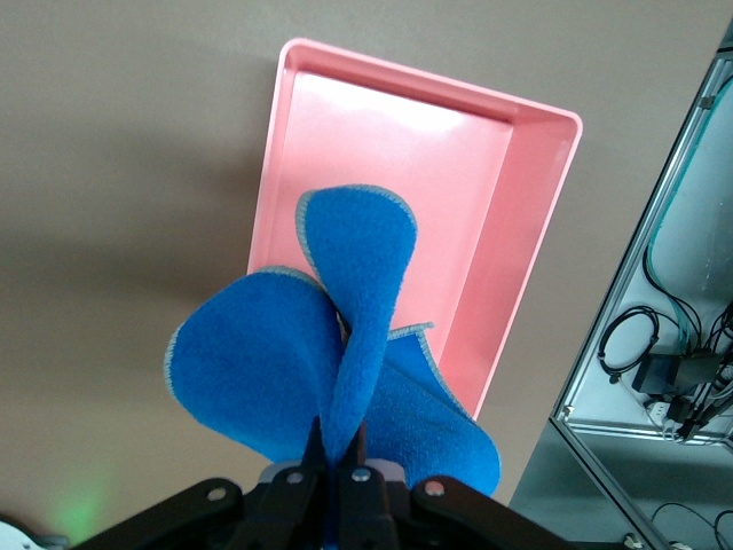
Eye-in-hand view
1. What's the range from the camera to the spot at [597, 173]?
48 cm
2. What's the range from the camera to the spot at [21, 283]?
43 cm
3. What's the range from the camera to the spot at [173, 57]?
38 cm
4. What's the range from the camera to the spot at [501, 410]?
58 cm
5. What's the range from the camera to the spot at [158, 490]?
55 cm
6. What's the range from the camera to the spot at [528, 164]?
41 cm
